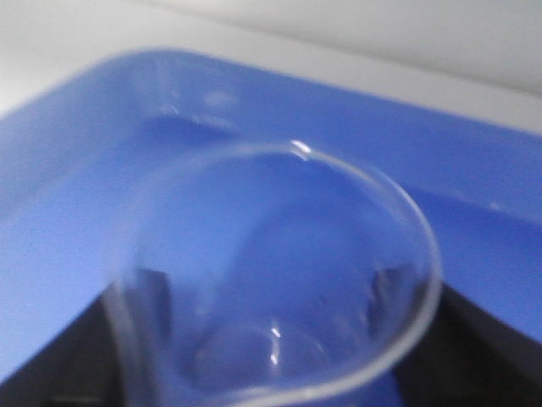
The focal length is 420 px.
depth from camera for point x=350, y=19
(Unit: mm) Tell me briefly. Around 307 mm.
What distance separates point x=48, y=18 from the camera? (Unit: mm) Answer in a sentence. It's 345 mm away.
Which is farther away in this picture, point x=273, y=386 or point x=323, y=52? Answer in a sentence. Point x=323, y=52 is the farther one.
Please tell me the depth of point x=183, y=308 as seen from the camera. (Unit: mm) Tell me briefly. Around 151 mm.
Find the distance between point x=183, y=308 and point x=539, y=21. (Unit: mm) Tell me briefly. ~266 mm
dist point x=350, y=19 to point x=323, y=52? (Unit: mm) Tell me briefly. Roughly 29 mm in a straight line.
How far into the scene is point x=539, y=21, counting from the camera? (Unit: mm) Tell me briefly. Somewhere near 258 mm.
How far does point x=315, y=217 lie from the point of view of this shot? (Unit: mm) Answer in a sentence. It's 184 mm away.
